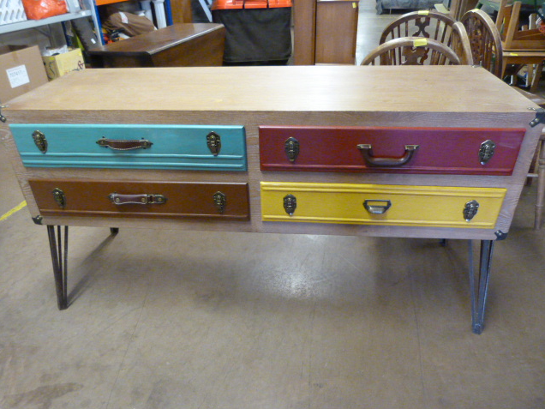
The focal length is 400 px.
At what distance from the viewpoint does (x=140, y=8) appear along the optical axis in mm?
4522

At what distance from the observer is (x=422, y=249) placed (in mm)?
1754

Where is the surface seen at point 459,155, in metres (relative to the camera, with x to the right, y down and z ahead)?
(0.48, -0.13, 1.03)

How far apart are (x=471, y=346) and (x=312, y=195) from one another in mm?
722

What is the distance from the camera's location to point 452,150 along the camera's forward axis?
102 cm

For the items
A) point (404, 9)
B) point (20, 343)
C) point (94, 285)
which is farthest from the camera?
point (404, 9)

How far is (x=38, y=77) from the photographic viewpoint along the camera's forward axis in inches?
114

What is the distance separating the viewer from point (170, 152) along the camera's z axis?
1.12 m

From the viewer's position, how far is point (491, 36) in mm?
1786

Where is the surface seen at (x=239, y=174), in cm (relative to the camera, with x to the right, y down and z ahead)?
(-10, -9, 115)

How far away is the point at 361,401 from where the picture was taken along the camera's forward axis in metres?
1.13

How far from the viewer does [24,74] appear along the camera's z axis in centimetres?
277

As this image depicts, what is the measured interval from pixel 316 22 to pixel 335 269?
314 centimetres

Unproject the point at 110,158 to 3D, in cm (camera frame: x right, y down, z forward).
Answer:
(-47, -13, 115)

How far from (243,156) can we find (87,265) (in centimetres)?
101

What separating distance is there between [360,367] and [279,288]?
0.44m

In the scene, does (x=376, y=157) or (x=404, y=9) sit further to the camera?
(x=404, y=9)

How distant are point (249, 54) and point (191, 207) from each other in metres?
3.63

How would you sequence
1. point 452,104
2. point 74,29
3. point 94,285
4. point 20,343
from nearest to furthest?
1. point 452,104
2. point 20,343
3. point 94,285
4. point 74,29

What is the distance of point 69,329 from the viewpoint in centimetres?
138

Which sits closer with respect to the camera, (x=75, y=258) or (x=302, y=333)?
(x=302, y=333)

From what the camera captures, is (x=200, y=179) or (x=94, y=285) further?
(x=94, y=285)

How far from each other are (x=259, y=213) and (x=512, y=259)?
1.16 m
